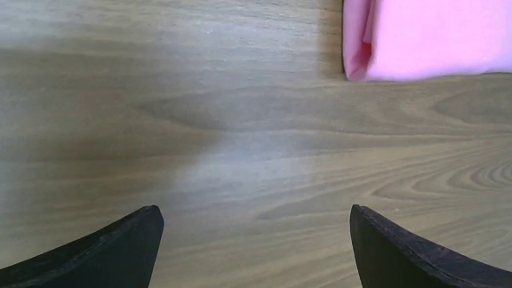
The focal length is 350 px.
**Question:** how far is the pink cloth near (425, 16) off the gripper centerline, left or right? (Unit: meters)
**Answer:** right 0.100

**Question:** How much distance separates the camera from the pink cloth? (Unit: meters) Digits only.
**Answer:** 0.206

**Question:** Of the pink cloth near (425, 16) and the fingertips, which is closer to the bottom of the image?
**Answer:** the fingertips

